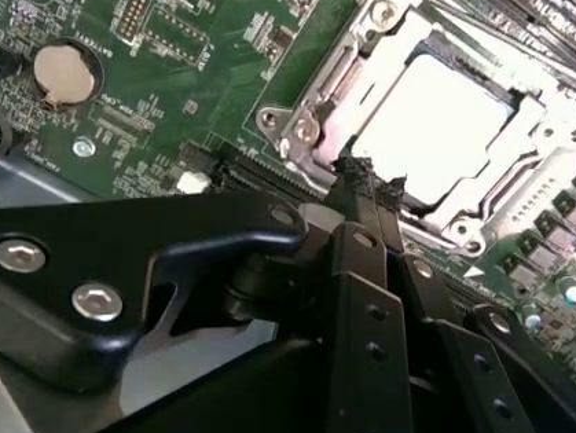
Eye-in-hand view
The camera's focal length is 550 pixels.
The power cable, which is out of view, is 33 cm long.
Q: Please tell me the depth of the pale cpu seen at [447, 125] as seen from the camera. [cm] Format: JSON
A: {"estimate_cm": 18.3}
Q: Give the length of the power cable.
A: The power cable is 33 cm long.
Q: Which of these two is further from the camera: the point seen at [322, 76], the spot at [371, 342]? Format: JSON
A: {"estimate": "point seen at [322, 76]"}
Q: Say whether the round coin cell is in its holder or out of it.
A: In its holder
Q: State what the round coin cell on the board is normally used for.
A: Powering the clock and saved settings
Q: Find the depth of the coin battery seen at [65, 70]. [cm] Format: JSON
A: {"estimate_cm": 18.6}
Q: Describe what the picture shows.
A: A black robotic gripper reaches over a green computer motherboard with a bright square processor in its socket and a round coin cell battery.
